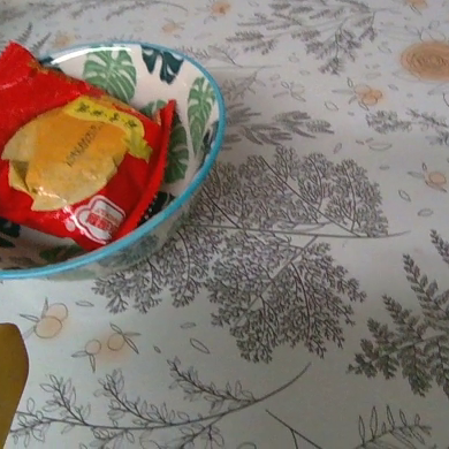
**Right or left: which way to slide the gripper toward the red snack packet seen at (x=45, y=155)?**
left

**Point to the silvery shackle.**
I don't see the silvery shackle anywhere in the frame.

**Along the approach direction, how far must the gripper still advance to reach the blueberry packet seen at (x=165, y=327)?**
This photo doesn't show any blueberry packet.

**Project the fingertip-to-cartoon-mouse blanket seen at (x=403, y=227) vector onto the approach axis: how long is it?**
There isn't a cartoon-mouse blanket in this view.

